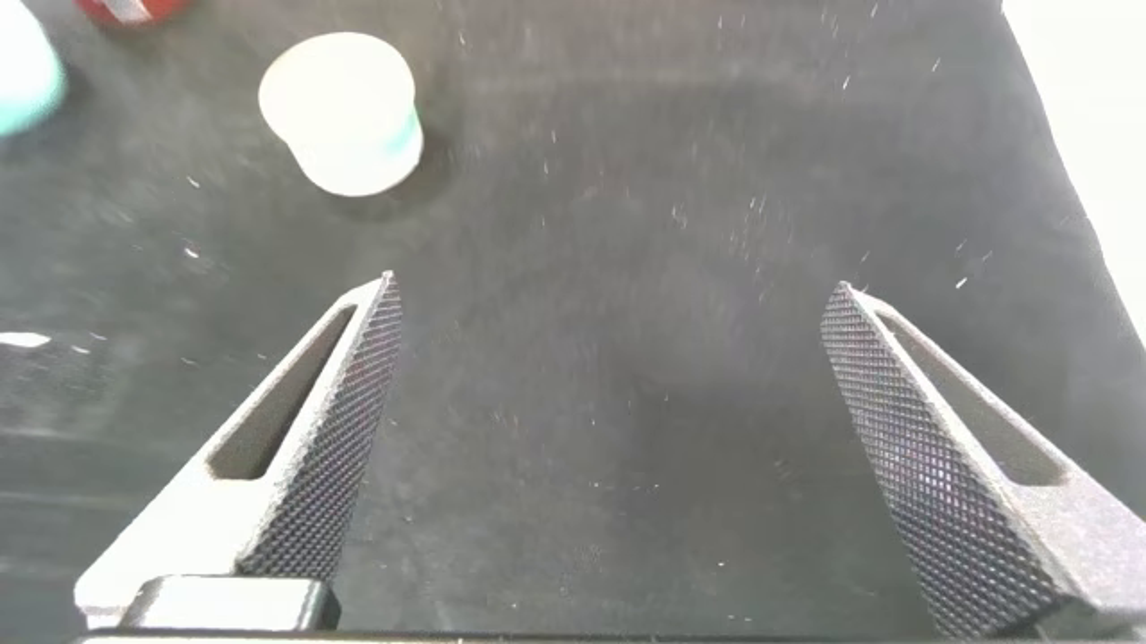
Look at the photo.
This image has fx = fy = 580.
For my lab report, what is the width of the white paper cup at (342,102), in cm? 6.1
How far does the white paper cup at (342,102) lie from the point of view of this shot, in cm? 25.4
